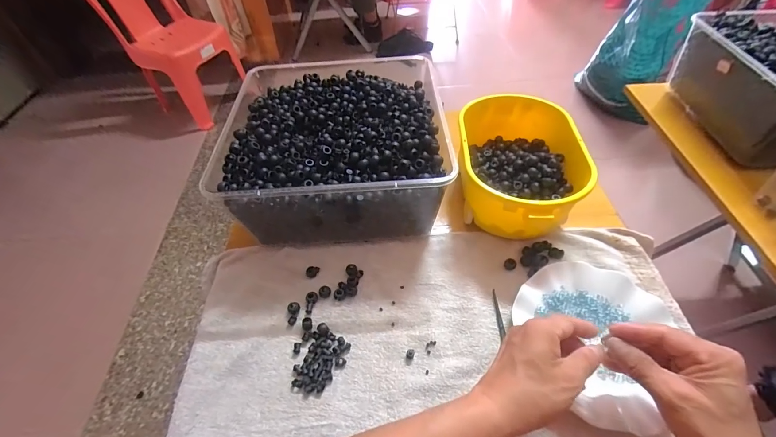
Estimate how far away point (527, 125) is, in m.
0.472
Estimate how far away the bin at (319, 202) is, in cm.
53.4
